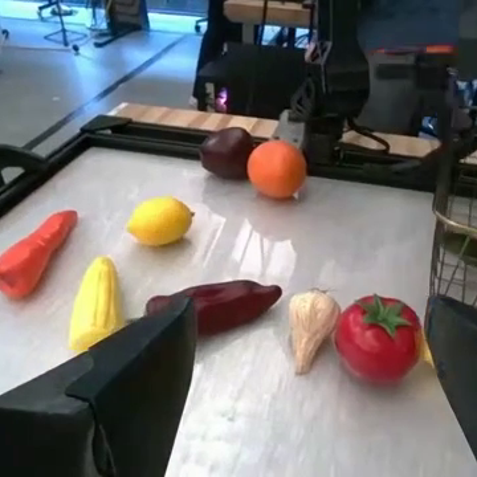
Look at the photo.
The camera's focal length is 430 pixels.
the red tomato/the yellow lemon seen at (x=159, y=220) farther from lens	yellow lemon
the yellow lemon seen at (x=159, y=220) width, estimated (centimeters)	6.0
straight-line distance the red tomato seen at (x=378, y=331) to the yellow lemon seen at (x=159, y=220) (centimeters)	25.6
